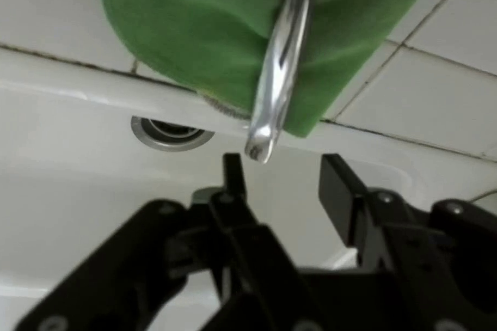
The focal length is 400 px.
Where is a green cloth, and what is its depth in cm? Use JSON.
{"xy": [189, 10], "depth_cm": 15.3}
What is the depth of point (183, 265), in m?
0.118
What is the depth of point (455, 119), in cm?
23.1
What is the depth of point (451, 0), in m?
0.168
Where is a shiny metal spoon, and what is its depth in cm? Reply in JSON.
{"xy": [278, 81], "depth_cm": 17.0}
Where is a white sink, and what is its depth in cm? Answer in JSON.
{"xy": [26, 167], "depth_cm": 53.5}
